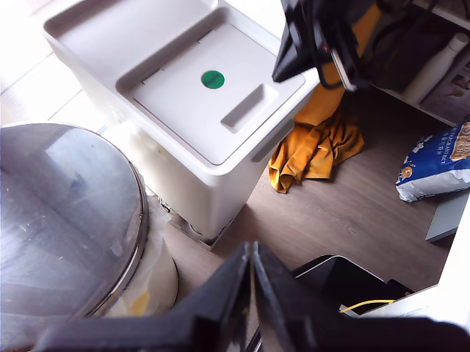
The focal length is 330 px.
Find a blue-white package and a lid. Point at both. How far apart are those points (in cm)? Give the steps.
Blue-white package: at (436, 166), depth ≈ 109.9 cm
Lid: at (72, 208), depth ≈ 40.8 cm
Difference across the image ≈ 84.8 cm
Depth difference = 109.9 − 40.8 = 69.1 cm
Straight-line distance = √(difference across the image² + depth difference²) = √(84.8² + 69.1²) = 109.4 cm
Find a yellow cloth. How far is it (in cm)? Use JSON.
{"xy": [320, 141], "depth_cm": 127.3}
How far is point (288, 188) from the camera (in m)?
1.194
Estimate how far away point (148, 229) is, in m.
0.429
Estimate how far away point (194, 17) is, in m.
0.540
